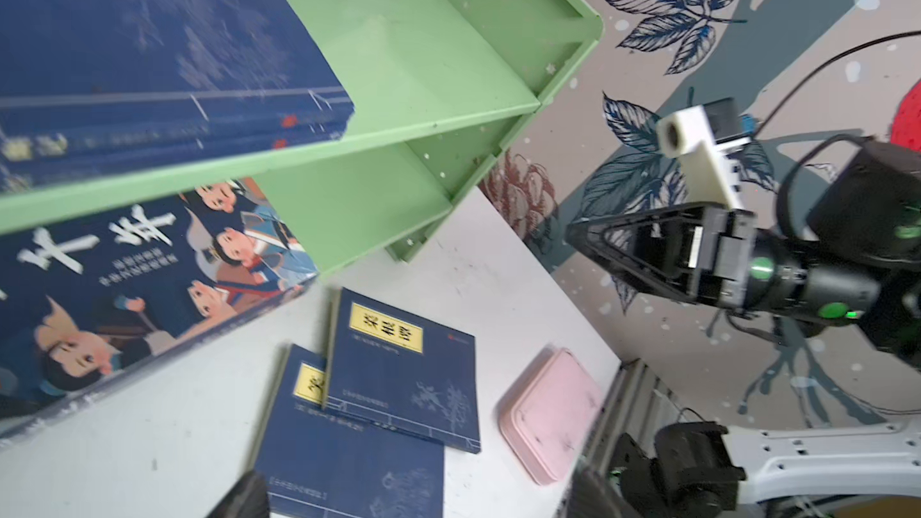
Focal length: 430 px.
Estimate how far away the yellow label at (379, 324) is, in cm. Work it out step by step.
Actual size ≈ 9.1 cm
Edge pixels: (350, 314), (422, 341)
Apparent size = √((422 - 350)² + (341 - 314)²) = 77 px
Distance = focal length · actual size / apparent size = 430 · 9.1 / 77 = 50.8 cm
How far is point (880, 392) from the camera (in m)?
0.630
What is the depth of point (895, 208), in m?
0.270
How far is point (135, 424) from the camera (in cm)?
32.9
